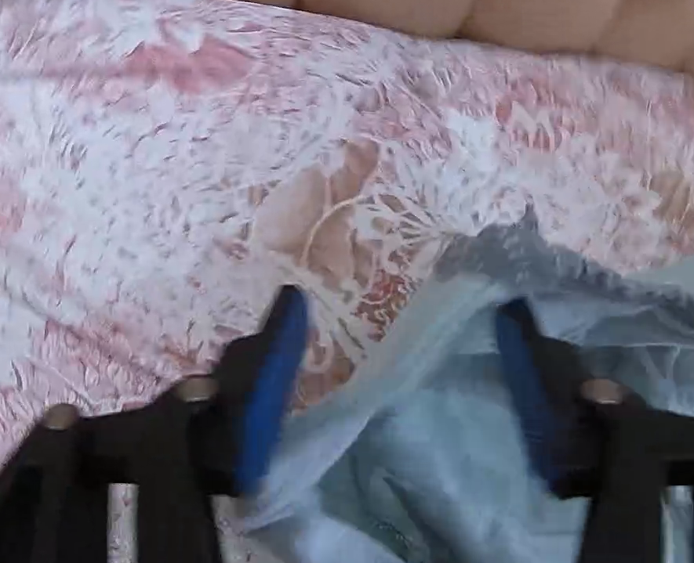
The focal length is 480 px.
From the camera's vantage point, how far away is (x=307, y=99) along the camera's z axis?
24.6 centimetres

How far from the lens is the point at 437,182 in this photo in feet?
0.851

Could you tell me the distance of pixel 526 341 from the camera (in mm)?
97

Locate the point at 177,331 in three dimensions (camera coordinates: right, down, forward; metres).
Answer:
(-0.069, 0.022, 0.189)

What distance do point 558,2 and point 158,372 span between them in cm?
35.5

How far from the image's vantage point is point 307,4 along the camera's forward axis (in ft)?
0.968

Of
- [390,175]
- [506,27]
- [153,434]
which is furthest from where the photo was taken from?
[506,27]

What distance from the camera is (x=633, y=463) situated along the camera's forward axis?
0.204 feet

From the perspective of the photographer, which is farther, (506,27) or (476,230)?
(506,27)

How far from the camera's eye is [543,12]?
0.303 meters

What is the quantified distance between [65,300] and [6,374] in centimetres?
4.3

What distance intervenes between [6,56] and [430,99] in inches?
10.49

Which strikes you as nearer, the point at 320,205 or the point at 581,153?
the point at 320,205

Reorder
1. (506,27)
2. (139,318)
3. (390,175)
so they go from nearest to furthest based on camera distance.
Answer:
(139,318) < (390,175) < (506,27)

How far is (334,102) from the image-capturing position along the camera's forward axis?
0.251 metres

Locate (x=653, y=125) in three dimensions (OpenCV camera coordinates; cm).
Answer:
(24.7, -11.7, 32.0)

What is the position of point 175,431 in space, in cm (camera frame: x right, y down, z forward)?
(-2.9, 2.6, 7.6)

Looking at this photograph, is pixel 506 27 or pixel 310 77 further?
pixel 506 27

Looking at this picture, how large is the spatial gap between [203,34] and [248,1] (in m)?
0.063

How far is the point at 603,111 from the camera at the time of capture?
1.021 ft

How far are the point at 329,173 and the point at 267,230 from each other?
46 mm

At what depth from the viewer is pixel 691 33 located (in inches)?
12.58
